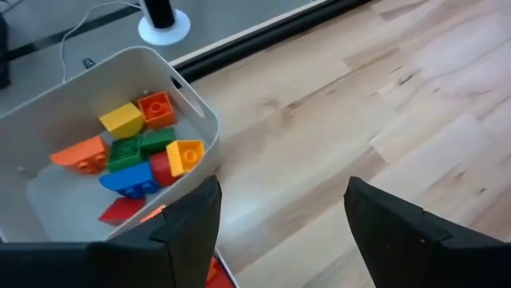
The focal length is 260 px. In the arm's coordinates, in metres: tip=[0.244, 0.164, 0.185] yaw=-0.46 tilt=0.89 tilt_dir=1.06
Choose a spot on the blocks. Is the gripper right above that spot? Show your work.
Blocks: pixel (143, 146)
Where the gripper would land: (256, 254)
Gap right in the image ≈ -0.121 m
Gap up in the image ≈ 0.097 m
Image right, in the arm's axes = (cos(yaw), sin(yaw)) = (cos(-0.46), sin(-0.46)) = (0.896, -0.444)
Image up, in the arm's axes = (-sin(yaw), cos(yaw)) = (0.444, 0.896)
Move = gap right * image right + gap up * image up = -0.121 * (0.896, -0.444) + 0.097 * (0.444, 0.896) = (-0.065, 0.141) m
New position = tip + move = (0.244, 0.164) + (-0.065, 0.141) = (0.179, 0.305) m
Distance to move = sqrt((-0.065)^2 + 0.141^2) = 0.155 m
Lined up (within 0.02 m)? 0.155 >= 0.02, so no
